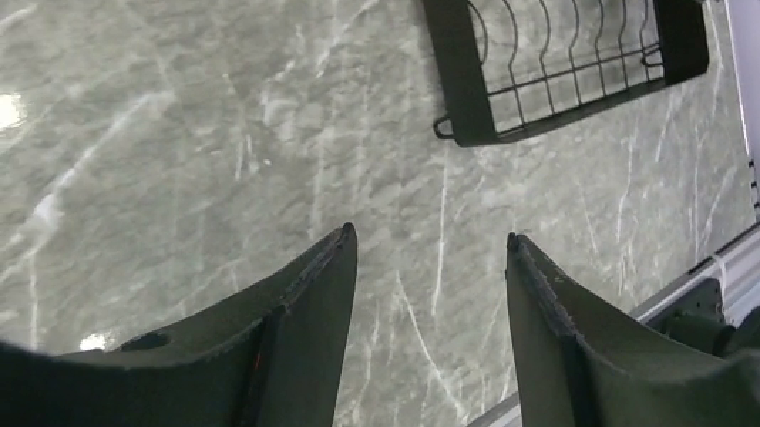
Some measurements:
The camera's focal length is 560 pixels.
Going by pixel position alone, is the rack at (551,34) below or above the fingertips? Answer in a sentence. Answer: The rack at (551,34) appears above the fingertips in the image.
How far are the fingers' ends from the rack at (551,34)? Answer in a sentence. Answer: The Euclidean distance from the gripper fingertips to the rack is 397 mm.
